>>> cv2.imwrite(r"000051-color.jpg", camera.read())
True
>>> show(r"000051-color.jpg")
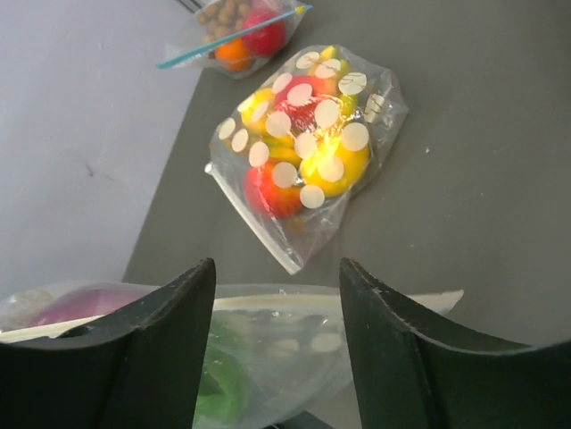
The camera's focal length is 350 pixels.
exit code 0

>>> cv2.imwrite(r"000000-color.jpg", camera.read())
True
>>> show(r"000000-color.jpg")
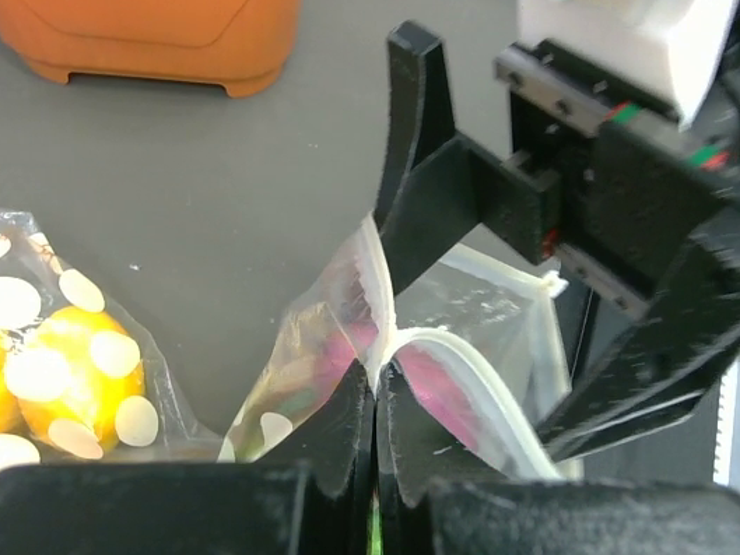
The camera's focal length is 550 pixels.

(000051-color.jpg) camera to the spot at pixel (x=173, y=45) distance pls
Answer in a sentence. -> The distance between the lens and the spot at pixel (x=173, y=45) is 59.4 centimetres.
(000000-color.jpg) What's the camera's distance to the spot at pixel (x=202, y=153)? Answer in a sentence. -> The camera is separated from the spot at pixel (x=202, y=153) by 45.4 centimetres.
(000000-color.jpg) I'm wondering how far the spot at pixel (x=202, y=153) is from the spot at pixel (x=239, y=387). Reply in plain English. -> Straight-line distance, the spot at pixel (x=239, y=387) to the spot at pixel (x=202, y=153): 20.3 centimetres.
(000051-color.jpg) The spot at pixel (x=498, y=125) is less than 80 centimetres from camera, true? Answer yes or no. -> yes
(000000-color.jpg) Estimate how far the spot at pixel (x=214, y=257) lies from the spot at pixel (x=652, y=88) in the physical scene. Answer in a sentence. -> The spot at pixel (x=652, y=88) and the spot at pixel (x=214, y=257) are 33.2 centimetres apart.
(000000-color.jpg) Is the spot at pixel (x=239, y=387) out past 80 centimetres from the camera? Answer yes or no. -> no
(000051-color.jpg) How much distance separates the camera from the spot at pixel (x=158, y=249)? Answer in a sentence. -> The range from the camera to the spot at pixel (x=158, y=249) is 67.3 centimetres.
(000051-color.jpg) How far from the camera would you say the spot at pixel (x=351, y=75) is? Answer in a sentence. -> The spot at pixel (x=351, y=75) is at a depth of 37.2 centimetres.
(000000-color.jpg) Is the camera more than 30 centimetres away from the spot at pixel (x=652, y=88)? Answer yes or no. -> no
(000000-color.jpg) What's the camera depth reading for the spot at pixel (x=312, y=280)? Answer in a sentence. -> The distance from the camera to the spot at pixel (x=312, y=280) comes out to 42.0 centimetres.
